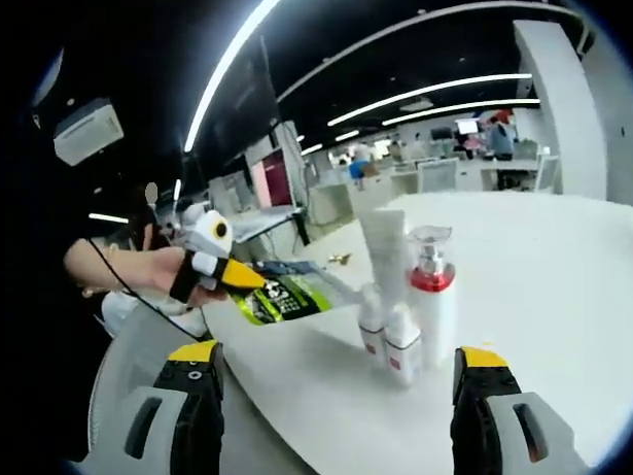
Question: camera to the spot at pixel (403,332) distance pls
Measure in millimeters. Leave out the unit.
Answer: 161

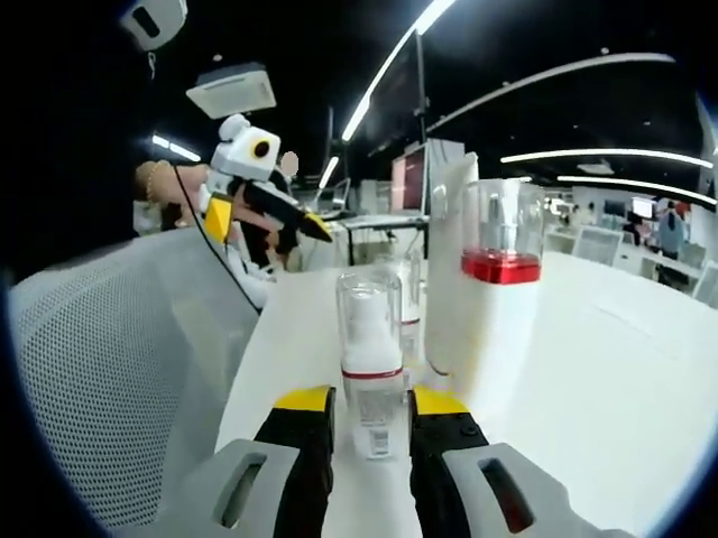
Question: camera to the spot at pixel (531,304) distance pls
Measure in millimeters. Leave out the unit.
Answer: 100

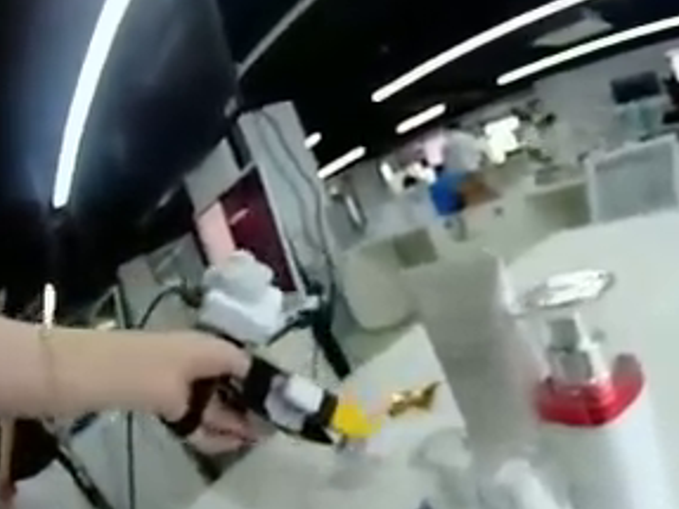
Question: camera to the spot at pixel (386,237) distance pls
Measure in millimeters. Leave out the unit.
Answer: 3676

